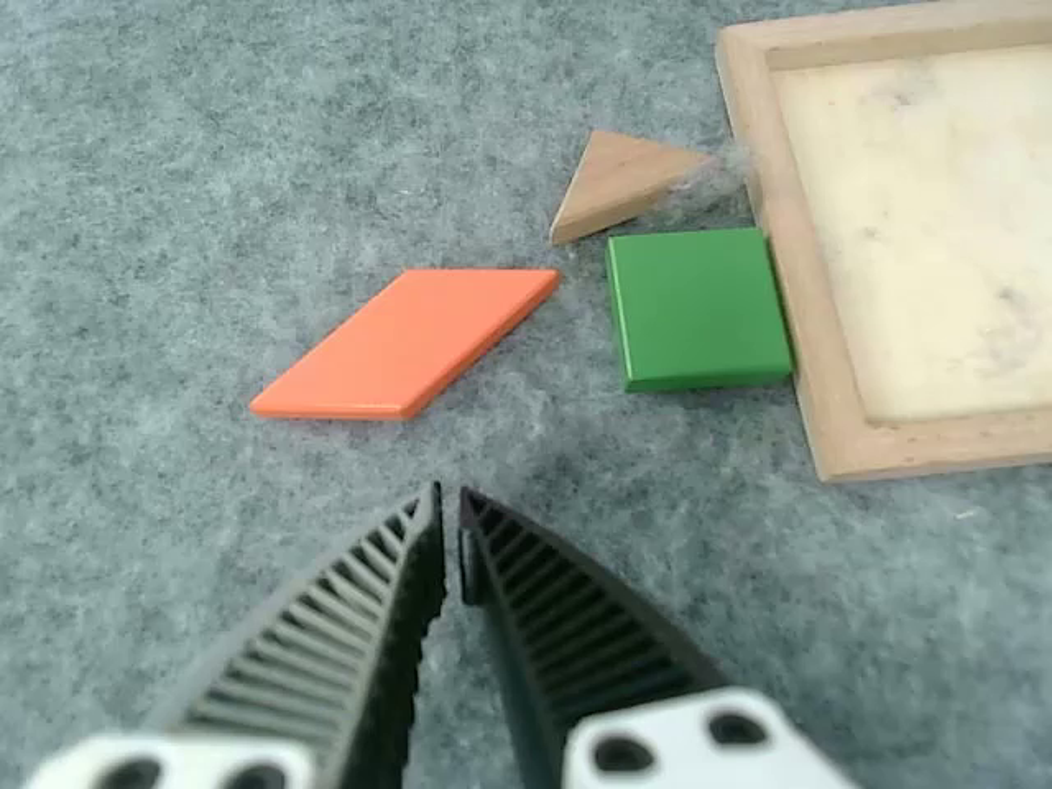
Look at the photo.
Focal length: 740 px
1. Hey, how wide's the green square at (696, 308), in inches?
1.3 in
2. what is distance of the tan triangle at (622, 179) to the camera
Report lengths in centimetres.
The tan triangle at (622, 179) sits about 17.3 cm away.
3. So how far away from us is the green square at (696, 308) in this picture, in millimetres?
Maybe 155 mm.
